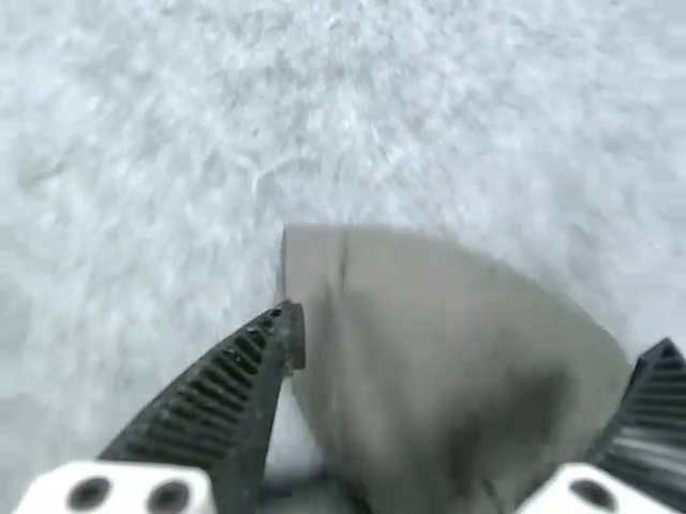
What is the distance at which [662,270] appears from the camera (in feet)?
0.55

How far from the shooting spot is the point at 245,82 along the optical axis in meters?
0.14

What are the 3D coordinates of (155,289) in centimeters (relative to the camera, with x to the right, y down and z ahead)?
(-5.6, 1.2, 15.0)

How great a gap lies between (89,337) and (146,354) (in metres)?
0.02

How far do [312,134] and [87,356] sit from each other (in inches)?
3.86

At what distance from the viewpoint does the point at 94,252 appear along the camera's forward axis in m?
0.15

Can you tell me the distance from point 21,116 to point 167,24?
0.158 ft

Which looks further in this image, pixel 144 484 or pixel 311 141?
pixel 311 141

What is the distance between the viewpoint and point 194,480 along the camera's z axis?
0.07 m

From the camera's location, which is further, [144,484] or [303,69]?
[303,69]

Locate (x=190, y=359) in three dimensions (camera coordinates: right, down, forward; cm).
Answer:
(-4.7, 3.5, 15.6)

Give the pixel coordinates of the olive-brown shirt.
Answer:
(429, 353)

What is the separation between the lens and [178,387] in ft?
0.32

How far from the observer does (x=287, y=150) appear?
5.75 inches

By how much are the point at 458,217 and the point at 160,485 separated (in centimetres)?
11.5

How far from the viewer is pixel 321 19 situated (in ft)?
0.46

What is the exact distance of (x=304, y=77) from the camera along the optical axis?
5.60 inches
